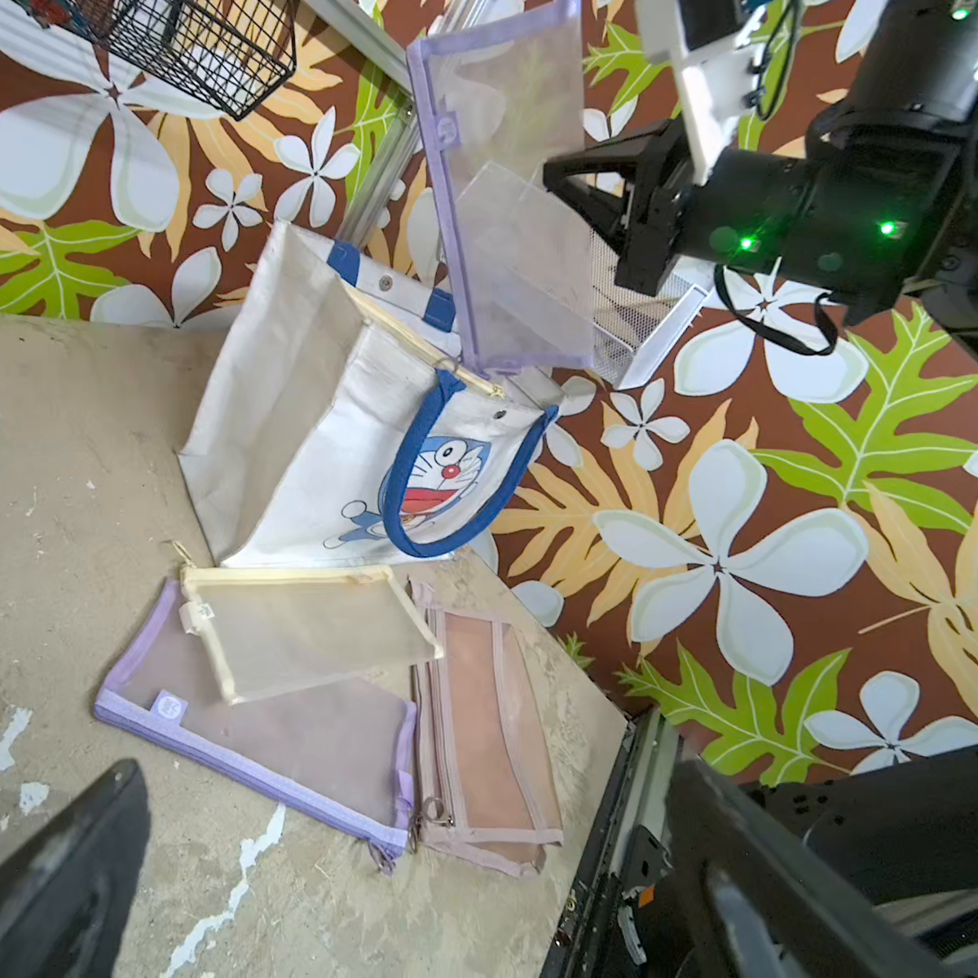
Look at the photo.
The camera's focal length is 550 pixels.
Suppose the pink pouch at pixel (x=486, y=817) leans over sideways onto the purple pouch at pixel (x=318, y=745). Which side of the pink pouch at pixel (x=486, y=817) should be propped, right or left, camera's view?
Answer: Left
To centre the purple pouch at pixel (x=318, y=745) in the photo, should the camera be panned left or right?
Answer: Left
